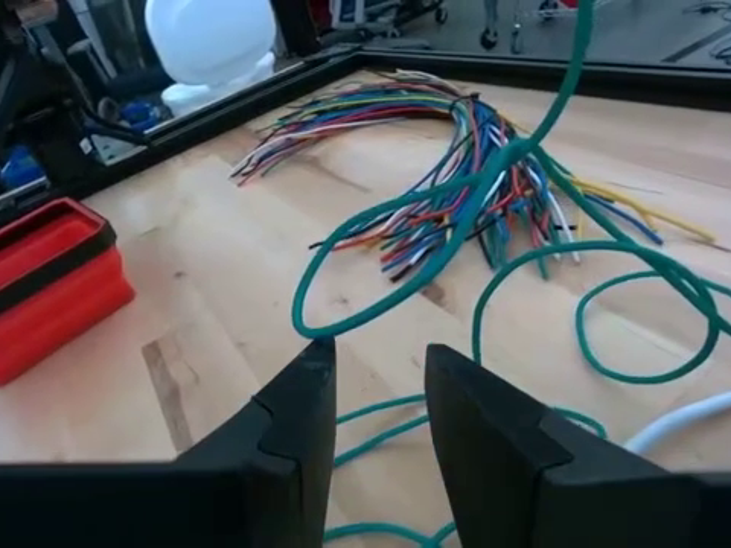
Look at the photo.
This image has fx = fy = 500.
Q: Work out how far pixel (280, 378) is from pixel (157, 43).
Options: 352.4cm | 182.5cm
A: 182.5cm
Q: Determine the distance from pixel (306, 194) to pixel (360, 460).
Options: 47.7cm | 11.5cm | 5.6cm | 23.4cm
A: 23.4cm
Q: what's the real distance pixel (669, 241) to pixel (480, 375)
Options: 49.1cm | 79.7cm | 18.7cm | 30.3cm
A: 18.7cm
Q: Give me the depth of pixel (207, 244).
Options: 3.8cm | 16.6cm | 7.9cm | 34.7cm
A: 34.7cm
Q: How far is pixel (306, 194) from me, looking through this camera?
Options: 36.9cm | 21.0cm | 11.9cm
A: 36.9cm
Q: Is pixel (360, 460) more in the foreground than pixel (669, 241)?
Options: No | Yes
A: Yes
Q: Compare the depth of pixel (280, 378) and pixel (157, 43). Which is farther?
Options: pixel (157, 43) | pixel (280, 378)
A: pixel (157, 43)
